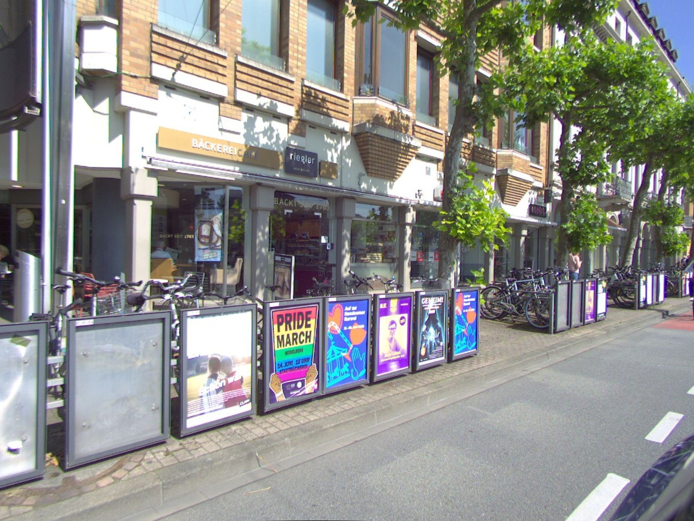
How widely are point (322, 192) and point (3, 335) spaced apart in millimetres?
6618

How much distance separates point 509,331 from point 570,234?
5.34m

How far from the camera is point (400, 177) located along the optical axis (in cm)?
1212

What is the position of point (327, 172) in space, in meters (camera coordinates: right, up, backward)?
(-0.48, 2.01, -10.14)

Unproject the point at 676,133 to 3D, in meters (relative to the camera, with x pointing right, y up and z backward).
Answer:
(10.81, 4.03, -14.92)

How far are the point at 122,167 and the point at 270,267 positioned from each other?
3564 millimetres

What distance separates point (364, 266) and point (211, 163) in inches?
195

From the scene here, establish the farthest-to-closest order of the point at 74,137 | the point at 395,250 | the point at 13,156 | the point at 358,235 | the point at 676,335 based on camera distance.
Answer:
the point at 358,235 → the point at 395,250 → the point at 676,335 → the point at 13,156 → the point at 74,137

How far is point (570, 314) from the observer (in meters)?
8.76

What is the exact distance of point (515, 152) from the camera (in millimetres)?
16028

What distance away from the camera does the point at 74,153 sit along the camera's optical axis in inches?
278

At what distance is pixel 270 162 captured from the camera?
9008 mm

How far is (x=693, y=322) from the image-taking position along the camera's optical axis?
36.5 feet

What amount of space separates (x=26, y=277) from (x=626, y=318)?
12.3m

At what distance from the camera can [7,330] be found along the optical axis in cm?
640

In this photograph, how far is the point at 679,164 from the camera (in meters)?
18.5

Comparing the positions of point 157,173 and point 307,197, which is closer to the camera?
point 157,173

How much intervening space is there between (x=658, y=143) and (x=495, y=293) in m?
10.8

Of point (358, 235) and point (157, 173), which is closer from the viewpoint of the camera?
point (157, 173)

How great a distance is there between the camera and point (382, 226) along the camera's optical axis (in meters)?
13.0

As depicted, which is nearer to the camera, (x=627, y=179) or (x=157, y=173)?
(x=157, y=173)

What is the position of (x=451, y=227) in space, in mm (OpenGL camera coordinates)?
(1926, 590, -8158)

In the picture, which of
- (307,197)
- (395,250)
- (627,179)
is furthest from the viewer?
(627,179)
